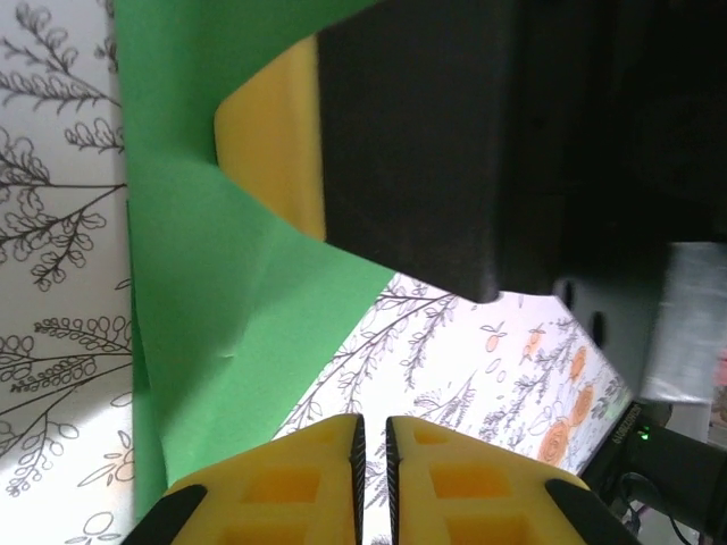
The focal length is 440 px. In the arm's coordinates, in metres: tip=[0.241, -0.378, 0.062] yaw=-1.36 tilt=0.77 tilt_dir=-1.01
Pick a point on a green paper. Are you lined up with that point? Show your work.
Green paper: at (248, 303)
Spot straight below the gripper: (269, 370)
Offset right in the image ≈ -0.005 m
Offset up in the image ≈ 0.021 m
Image right, in the arm's axes = (cos(yaw), sin(yaw)) = (cos(-1.36), sin(-1.36)) = (0.209, -0.978)
Image up, in the arm's axes = (-sin(yaw), cos(yaw)) = (0.978, 0.209)
Move = offset right × image right + offset up × image up = -0.005 × (0.209, -0.978) + 0.021 × (0.978, 0.209) = (0.019, 0.009) m
Goal = tip + move = (0.241, -0.378) + (0.019, 0.009) = (0.260, -0.369) m
Length of the move = √(0.019² + 0.009²) = 0.021 m
Lined up (within 0.02 m)? 0.021 ≥ 0.02, so no
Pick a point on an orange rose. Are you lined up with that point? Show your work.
Orange rose: at (584, 400)
Spot straight below the gripper: (269, 370)
Offset right in the image ≈ 0.229 m
Offset up in the image ≈ -0.093 m
Image right, in the arm's axes = (cos(yaw), sin(yaw)) = (cos(-1.36), sin(-1.36)) = (0.209, -0.978)
Image up, in the arm's axes = (-sin(yaw), cos(yaw)) = (0.978, 0.209)
Move = offset right × image right + offset up × image up = 0.229 × (0.209, -0.978) + (-0.093) × (0.978, 0.209) = (-0.043, -0.243) m
Goal = tip + move = (0.241, -0.378) + (-0.043, -0.243) = (0.198, -0.621) m
Length of the move = √((-0.043)² + (-0.243)²) = 0.247 m
Lined up (within 0.02 m)? 0.247 ≥ 0.02, so no
